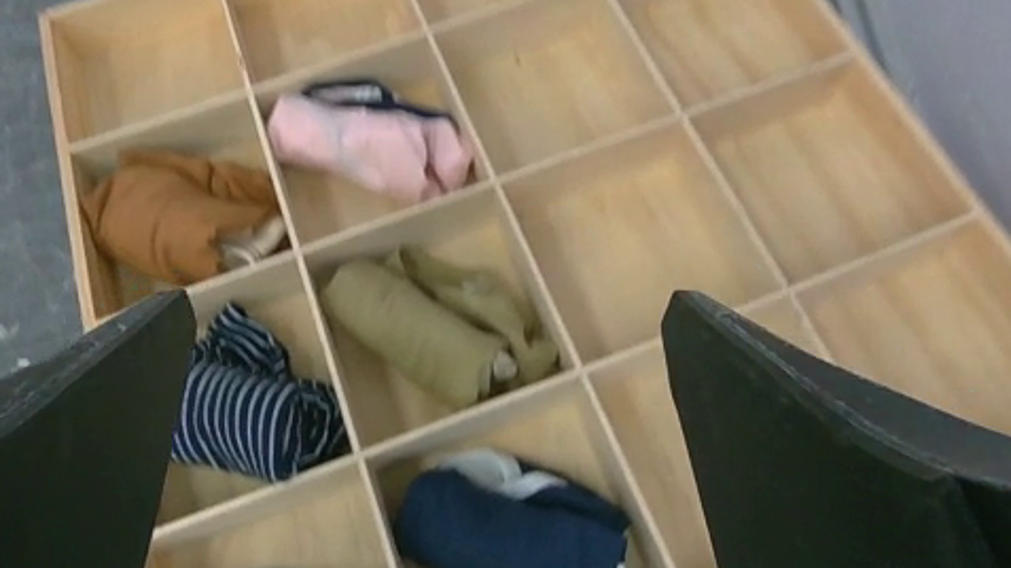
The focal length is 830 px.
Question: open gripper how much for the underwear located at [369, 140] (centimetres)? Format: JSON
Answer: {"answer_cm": 4.6}

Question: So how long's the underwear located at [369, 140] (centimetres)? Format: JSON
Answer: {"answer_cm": 11.8}

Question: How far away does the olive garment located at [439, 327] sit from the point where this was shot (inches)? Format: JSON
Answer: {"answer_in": 16.0}

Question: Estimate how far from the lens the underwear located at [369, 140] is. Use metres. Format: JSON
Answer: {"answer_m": 0.467}

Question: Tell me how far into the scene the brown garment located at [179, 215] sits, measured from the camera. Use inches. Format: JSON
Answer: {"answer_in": 17.0}

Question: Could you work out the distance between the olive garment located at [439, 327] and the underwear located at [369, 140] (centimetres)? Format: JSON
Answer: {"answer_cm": 11.9}

